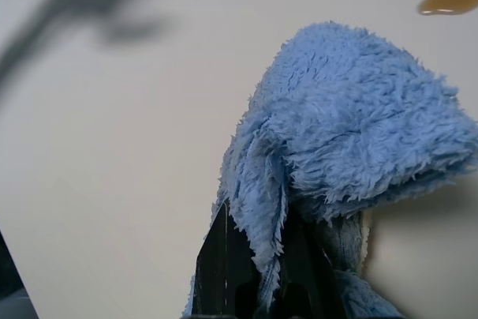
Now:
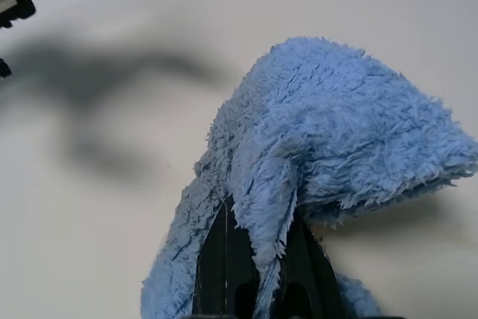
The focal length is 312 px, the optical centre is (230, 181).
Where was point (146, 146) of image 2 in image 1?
[164, 9]
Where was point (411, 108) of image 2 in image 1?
moved
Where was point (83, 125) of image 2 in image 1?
[116, 18]
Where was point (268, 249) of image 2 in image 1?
moved
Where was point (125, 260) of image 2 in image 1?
[171, 65]
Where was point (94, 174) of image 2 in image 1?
[134, 38]
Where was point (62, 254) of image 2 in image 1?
[131, 81]
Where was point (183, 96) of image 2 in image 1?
out of view
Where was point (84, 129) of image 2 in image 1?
[117, 20]
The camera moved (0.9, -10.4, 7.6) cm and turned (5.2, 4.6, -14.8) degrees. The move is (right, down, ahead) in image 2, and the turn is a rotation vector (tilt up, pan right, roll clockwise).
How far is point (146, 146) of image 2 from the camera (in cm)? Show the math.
Same point in image 1: (164, 9)
Lens distortion: small
Corrected for the turn = (164, 9) rotated by (-5.2, -4.6, 14.8) degrees = (183, 28)
Disparity in y = 28 − 146 = -118 px
Pixels from centre = 28 − 181 = -153 px
Depth = (focal length × move down − pixels from centre × move ahead) ÷ disparity = (312 × (-10.4) − (-153) × 7.6) ÷ (-118) = (-3244.8 − (-1162.8)) ÷ (-118) = -2082 ÷ (-118) = 17.6 cm
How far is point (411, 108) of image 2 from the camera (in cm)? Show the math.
Same point in image 1: it moved, so can't triangulate
Estimated depth ≈ 9.6 cm
